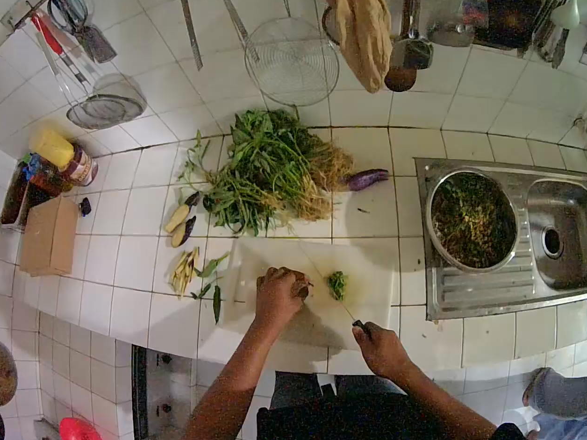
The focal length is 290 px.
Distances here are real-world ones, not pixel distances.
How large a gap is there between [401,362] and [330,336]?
187 millimetres

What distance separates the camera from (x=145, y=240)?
741 millimetres

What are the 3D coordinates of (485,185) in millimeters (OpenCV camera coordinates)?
(451, -85, 567)

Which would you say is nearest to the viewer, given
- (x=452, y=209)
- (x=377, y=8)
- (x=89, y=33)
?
(x=377, y=8)

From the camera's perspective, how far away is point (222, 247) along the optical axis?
2.256 feet

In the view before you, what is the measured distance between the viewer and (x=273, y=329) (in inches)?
19.90

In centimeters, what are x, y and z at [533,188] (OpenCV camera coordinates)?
(68.3, -9.5, 60.9)

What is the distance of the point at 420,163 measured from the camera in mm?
677

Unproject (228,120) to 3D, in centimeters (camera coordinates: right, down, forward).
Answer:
(-17.2, -26.6, 72.2)

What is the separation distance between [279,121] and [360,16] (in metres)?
0.387

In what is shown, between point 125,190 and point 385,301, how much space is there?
31.98 inches

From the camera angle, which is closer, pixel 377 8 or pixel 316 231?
pixel 377 8

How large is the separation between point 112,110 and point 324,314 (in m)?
0.710

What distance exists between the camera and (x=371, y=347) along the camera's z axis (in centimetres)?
45.5

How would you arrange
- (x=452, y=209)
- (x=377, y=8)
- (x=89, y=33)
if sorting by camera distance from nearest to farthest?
(x=377, y=8)
(x=89, y=33)
(x=452, y=209)

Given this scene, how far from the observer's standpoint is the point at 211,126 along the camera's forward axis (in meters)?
0.747

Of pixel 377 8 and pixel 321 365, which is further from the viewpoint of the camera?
pixel 321 365

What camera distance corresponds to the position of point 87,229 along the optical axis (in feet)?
2.590

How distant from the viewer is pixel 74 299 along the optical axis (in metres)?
0.721

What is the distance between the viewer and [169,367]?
1.208m

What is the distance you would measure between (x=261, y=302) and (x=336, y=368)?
0.736ft

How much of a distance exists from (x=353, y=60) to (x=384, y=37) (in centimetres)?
6.2
